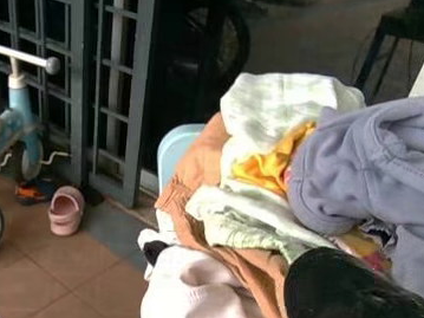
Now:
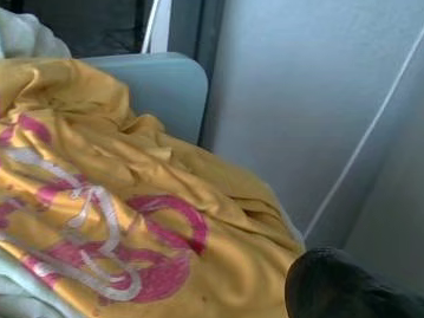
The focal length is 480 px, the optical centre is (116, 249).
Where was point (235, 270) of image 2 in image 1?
out of view
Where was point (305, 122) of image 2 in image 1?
out of view
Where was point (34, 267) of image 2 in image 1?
hidden
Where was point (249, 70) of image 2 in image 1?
out of view
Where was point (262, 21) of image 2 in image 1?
out of view
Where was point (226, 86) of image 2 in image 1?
out of view
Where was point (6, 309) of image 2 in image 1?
out of view
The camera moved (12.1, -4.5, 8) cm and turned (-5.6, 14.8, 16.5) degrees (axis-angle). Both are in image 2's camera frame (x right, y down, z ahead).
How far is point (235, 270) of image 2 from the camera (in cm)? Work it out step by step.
In image 1: out of view, so can't triangulate
Depth by eye ≈ 25.6 cm
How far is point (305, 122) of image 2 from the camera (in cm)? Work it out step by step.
In image 1: out of view, so can't triangulate
Depth by eye ≈ 87.1 cm
